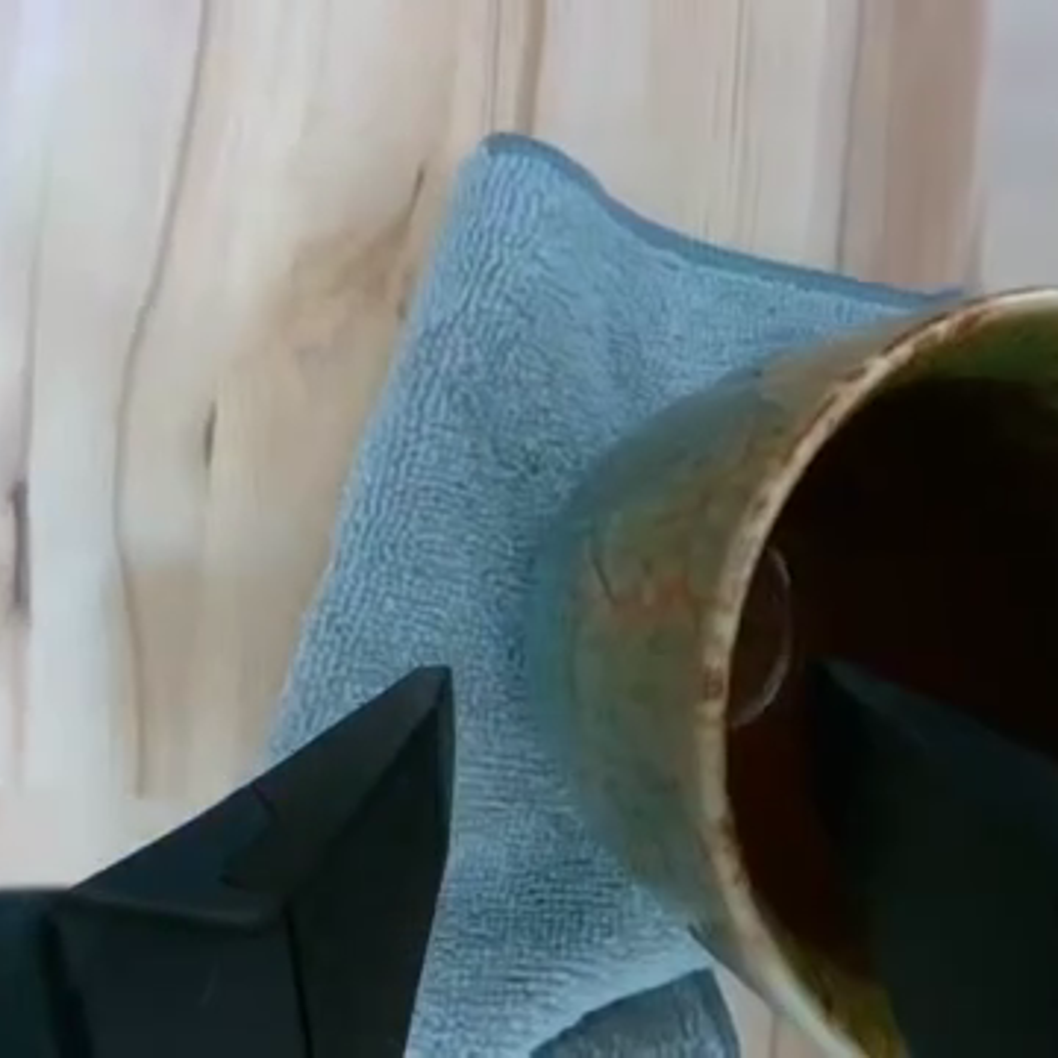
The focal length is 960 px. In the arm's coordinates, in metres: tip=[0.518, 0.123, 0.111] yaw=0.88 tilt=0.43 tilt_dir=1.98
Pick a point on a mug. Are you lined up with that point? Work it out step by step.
Mug: pixel (988, 501)
Where the gripper would land: (626, 704)
Gap right in the image ≈ 0.078 m
Gap up in the image ≈ 0.026 m
Image right, in the arm's axes = (cos(yaw), sin(yaw)) = (cos(0.88), sin(0.88)) = (0.637, 0.771)
Image up, in the arm's axes = (-sin(yaw), cos(yaw)) = (-0.771, 0.637)
Move = gap right × image right + gap up × image up = 0.078 × (0.637, 0.771) + 0.026 × (-0.771, 0.637) = (0.030, 0.077) m
Target = tip + move = (0.518, 0.123) + (0.030, 0.077) = (0.548, 0.200) m
Length of the move = √(0.030² + 0.077²) = 0.083 m
Lined up (within 0.02 m)? 0.083 ≥ 0.02, so no
